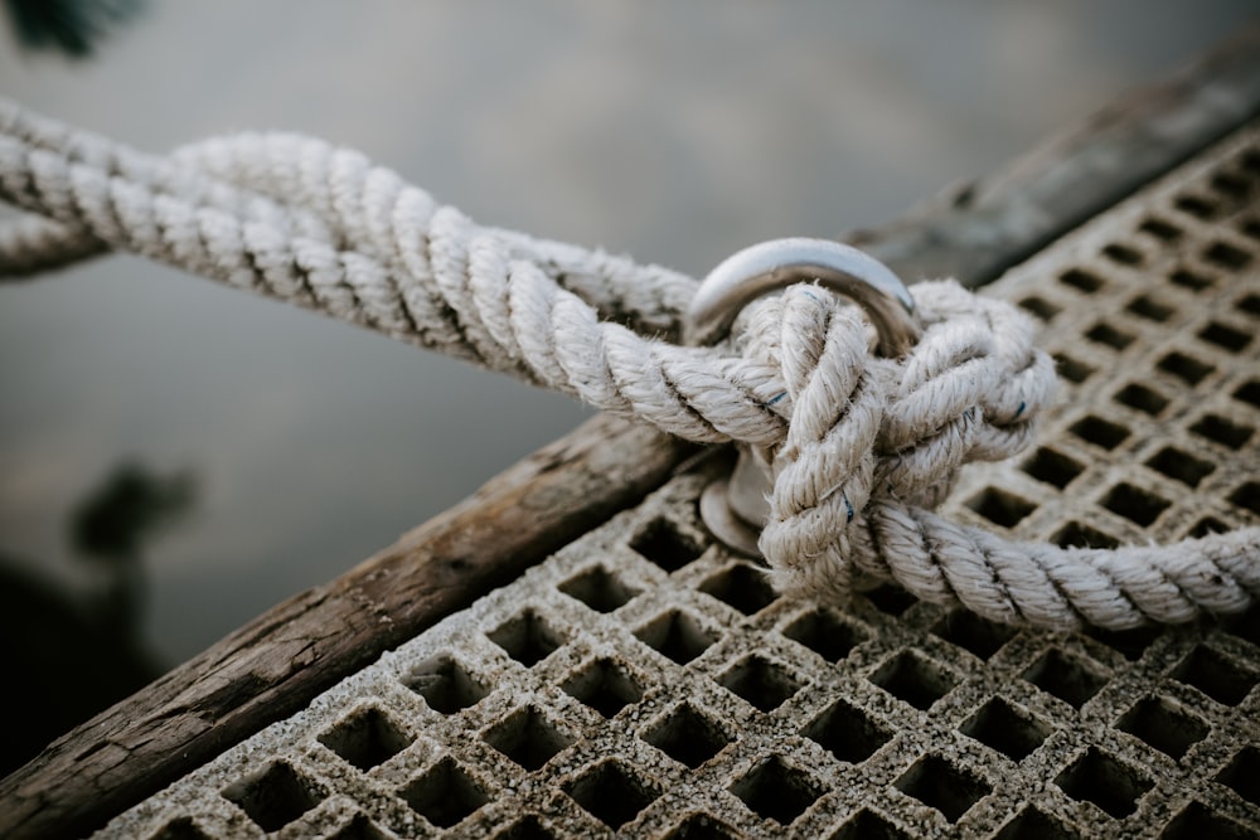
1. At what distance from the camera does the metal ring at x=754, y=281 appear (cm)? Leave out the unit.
49
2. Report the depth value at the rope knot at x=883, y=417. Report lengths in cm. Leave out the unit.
47
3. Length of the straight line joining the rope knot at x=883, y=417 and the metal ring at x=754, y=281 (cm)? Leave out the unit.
5
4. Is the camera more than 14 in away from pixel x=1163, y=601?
Yes
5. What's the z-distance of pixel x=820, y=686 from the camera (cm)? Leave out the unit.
48
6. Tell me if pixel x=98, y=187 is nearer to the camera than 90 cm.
Yes
